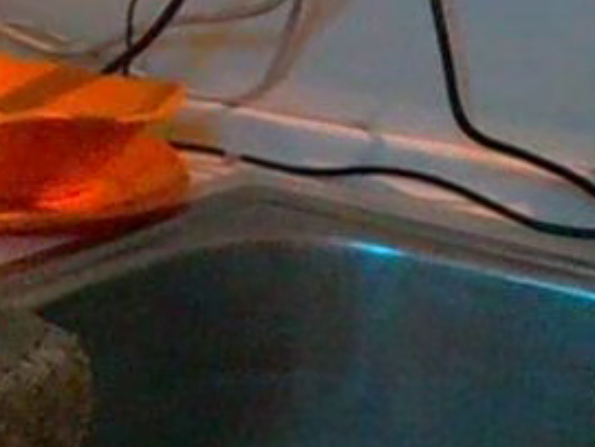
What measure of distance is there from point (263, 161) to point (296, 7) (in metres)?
0.104

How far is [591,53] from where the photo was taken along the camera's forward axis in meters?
0.500

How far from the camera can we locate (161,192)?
0.509 meters

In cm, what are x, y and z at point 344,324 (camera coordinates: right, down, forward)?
(2.5, 5.7, 49.2)

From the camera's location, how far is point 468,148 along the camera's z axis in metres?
0.558

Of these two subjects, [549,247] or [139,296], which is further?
[549,247]

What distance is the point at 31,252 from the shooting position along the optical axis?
421mm

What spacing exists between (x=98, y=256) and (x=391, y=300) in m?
0.161

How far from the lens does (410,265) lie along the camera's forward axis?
48.1 cm

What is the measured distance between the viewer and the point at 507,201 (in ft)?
1.758

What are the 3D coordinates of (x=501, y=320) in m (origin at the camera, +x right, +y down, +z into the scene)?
(0.106, 0.051, 0.465)

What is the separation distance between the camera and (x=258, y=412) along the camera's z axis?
0.499m

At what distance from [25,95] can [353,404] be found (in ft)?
0.926

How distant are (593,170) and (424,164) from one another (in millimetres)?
104

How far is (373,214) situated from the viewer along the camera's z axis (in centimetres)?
51.9

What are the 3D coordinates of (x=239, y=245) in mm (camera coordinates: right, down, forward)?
(-32, 12, 478)

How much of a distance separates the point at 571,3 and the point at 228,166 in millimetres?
240

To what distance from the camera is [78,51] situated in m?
0.663

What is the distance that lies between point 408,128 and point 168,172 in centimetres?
15.6
